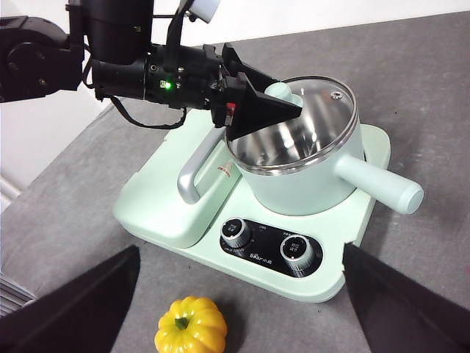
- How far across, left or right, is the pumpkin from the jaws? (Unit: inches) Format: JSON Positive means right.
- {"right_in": -2.1}
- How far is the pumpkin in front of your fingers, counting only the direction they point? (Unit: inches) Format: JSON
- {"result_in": 6.9}
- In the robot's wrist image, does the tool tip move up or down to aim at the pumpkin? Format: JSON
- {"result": "down"}
